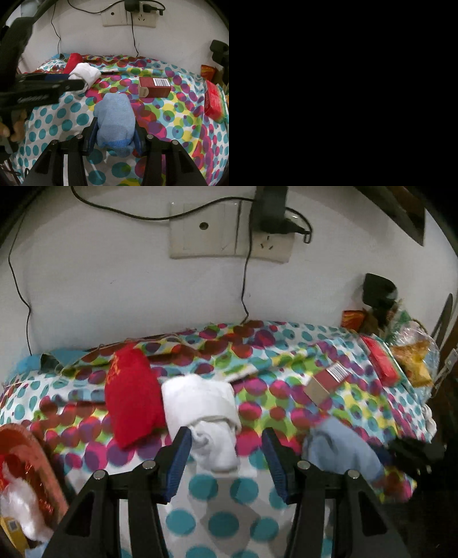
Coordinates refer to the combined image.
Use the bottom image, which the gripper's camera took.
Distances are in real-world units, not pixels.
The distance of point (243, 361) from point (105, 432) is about 176 mm.
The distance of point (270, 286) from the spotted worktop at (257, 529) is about 303 mm.
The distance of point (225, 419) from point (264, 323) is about 205 mm.
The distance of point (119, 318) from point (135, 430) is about 178 mm.
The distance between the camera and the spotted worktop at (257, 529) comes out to 105 mm.
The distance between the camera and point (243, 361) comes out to 208 mm.
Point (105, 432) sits 145 mm from the camera.
